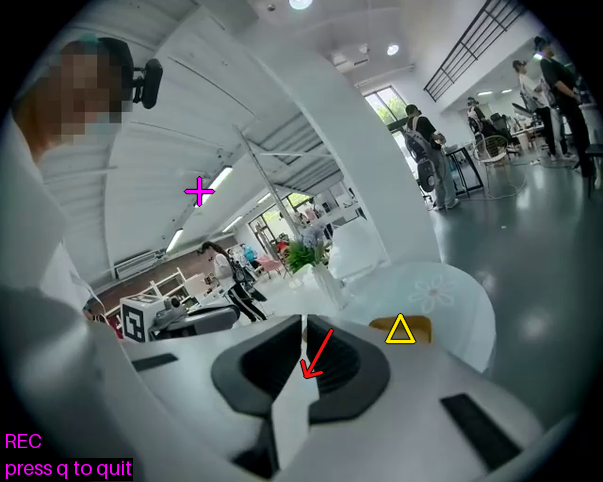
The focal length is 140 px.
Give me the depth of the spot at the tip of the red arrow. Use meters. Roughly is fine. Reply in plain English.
Seen from the camera, the spot at the tip of the red arrow lies at a depth of 0.3 m.
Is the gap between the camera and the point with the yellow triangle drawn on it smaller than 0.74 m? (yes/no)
yes
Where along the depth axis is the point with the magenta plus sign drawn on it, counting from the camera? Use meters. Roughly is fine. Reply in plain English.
In this image, the depth of the point with the magenta plus sign drawn on it is roughly 2.5 m.
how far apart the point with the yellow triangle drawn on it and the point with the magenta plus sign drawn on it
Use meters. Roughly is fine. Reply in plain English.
The direct distance between the point with the yellow triangle drawn on it and the point with the magenta plus sign drawn on it works out to 3.6 m.
